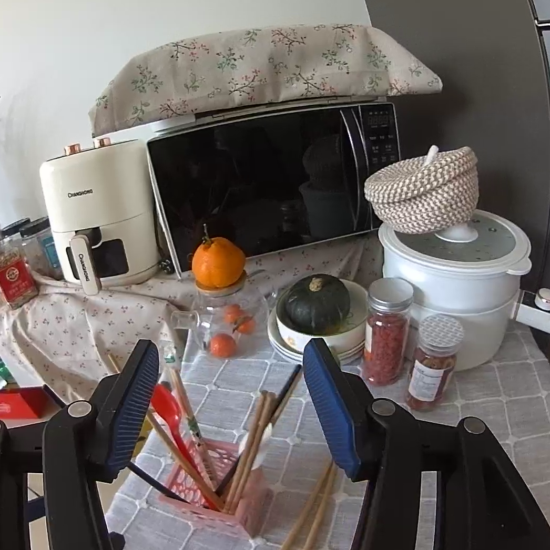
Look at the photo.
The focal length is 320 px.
Suppose the robot picks up the white cooker, then the pumpkin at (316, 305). Which way does its hand move between the picks, right or left?
Left
Imagine looking back at the camera from the far side of the scene. Would the pumpkin be on your left or right compared to the white cooker?
Right
If a depth map placed the white cooker at the distance where the pumpkin really is, would the mapped distance for the white cooker be too low or too high?
Too high
